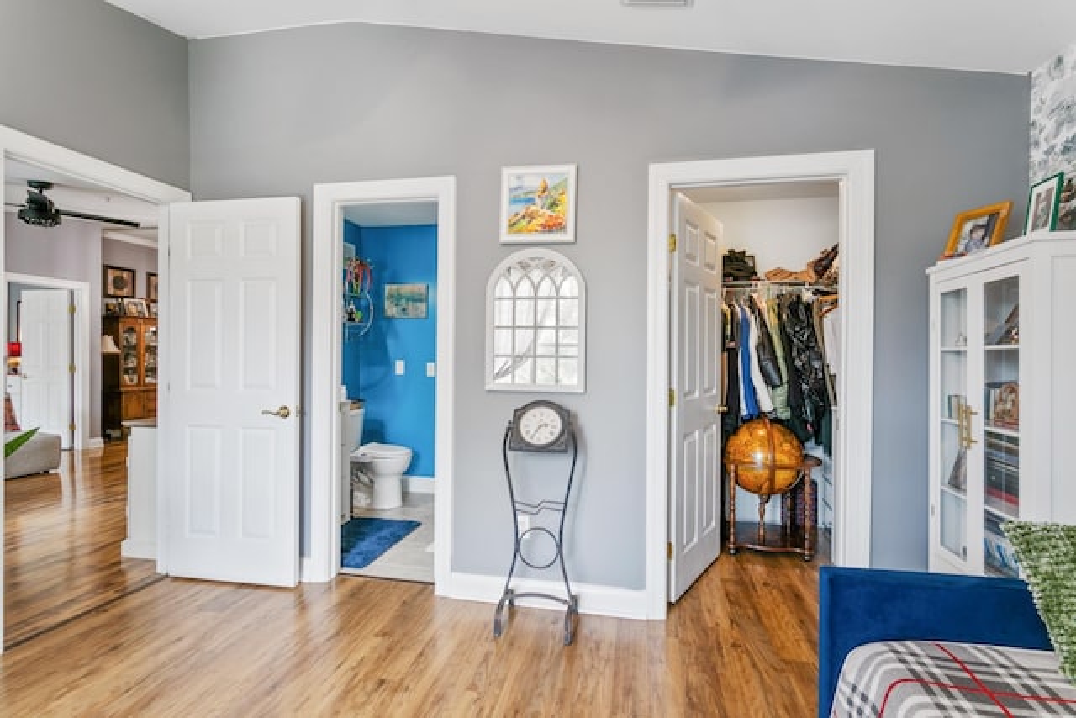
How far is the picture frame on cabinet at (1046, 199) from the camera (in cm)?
197.9
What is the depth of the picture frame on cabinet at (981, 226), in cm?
223.6
